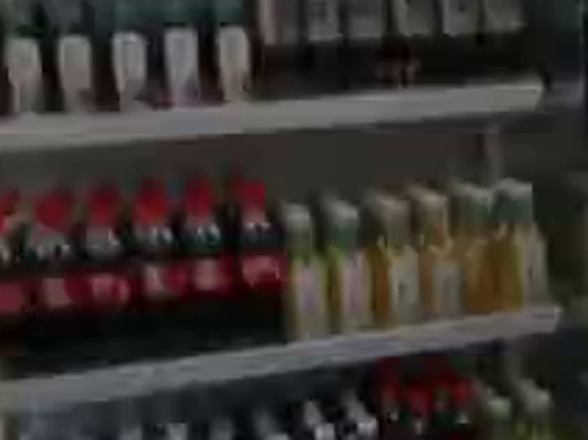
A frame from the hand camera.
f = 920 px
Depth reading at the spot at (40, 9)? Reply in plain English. The spot at (40, 9) is at a depth of 1.37m.
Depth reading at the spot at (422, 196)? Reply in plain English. The spot at (422, 196) is at a depth of 1.47m.
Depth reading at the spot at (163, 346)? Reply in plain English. The spot at (163, 346) is at a depth of 1.37m.
